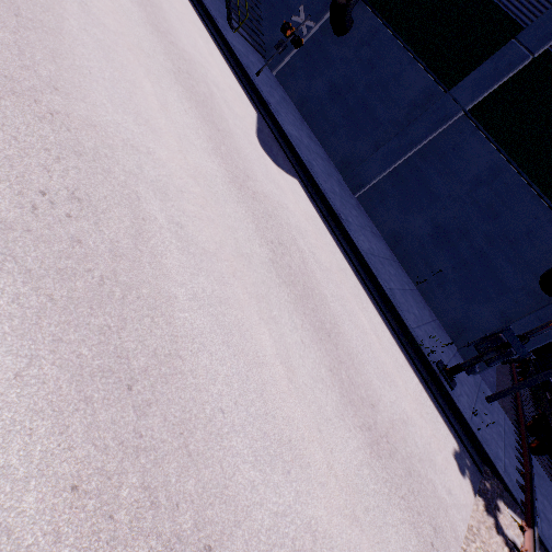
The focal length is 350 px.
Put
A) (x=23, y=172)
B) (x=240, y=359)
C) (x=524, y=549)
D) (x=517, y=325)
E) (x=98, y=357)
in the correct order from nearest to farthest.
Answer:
(x=98, y=357)
(x=23, y=172)
(x=240, y=359)
(x=524, y=549)
(x=517, y=325)

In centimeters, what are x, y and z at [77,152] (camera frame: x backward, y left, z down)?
(-390, 219, -137)

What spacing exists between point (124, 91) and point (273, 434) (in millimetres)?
5392

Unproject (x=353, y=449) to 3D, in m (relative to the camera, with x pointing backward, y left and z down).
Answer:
(-4.64, -1.02, 2.26)

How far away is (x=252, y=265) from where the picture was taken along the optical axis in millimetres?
5381

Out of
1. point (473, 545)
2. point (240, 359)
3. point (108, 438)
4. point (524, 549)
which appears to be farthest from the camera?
point (524, 549)

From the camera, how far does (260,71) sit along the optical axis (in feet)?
43.6

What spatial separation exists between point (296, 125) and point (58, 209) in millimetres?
12084

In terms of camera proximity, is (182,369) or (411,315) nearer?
(182,369)

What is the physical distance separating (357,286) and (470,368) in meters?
3.43

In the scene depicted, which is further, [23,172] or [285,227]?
[285,227]

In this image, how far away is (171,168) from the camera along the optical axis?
17.1 ft

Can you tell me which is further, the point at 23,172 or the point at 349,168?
the point at 349,168

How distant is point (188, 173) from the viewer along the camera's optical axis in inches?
217

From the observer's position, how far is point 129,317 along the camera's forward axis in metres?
3.22

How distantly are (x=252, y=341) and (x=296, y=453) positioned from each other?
1320mm

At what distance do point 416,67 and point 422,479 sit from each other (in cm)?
1423

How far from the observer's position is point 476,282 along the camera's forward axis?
12015mm

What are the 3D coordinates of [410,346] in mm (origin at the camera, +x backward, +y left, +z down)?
(-8903, -3437, 1785)

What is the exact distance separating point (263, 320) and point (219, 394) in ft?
4.76

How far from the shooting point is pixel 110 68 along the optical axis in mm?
5533

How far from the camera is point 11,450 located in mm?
2118

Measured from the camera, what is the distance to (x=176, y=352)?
11.1 feet
